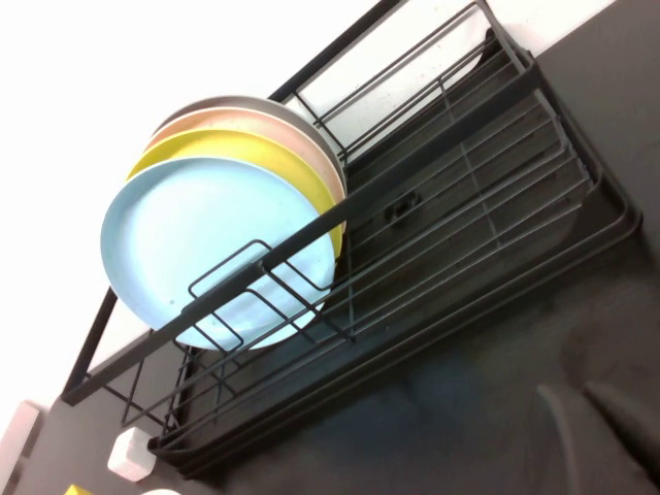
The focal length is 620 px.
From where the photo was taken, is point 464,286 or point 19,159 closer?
point 464,286

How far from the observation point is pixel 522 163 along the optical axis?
1.688 feet

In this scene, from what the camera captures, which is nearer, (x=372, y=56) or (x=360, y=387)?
(x=360, y=387)

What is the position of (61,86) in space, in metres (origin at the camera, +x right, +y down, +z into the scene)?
(-0.265, -0.176, 0.631)

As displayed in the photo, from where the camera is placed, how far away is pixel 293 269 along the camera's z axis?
1.721 ft

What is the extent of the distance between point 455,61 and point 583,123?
19.5cm

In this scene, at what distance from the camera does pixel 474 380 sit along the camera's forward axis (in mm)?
416

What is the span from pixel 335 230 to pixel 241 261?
0.276 feet

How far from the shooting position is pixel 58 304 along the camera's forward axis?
2.634ft

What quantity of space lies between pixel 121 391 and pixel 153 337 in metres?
0.32

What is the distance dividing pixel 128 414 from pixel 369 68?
0.45 meters

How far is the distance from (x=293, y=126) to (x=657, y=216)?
277mm

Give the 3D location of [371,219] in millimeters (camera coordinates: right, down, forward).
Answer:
(44, -41, 608)

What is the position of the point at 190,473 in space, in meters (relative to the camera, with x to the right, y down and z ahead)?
(-0.118, 0.184, 0.546)

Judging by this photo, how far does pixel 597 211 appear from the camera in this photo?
1.371 ft

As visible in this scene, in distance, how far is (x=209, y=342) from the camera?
0.56 meters

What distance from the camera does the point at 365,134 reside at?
27.55 inches

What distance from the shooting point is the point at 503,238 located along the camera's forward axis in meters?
0.47

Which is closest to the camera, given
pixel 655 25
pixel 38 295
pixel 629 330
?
pixel 629 330

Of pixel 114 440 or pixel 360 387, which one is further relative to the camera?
pixel 114 440

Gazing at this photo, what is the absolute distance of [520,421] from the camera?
375mm

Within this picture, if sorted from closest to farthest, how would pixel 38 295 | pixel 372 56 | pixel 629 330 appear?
pixel 629 330, pixel 372 56, pixel 38 295

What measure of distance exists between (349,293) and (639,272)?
0.24 meters
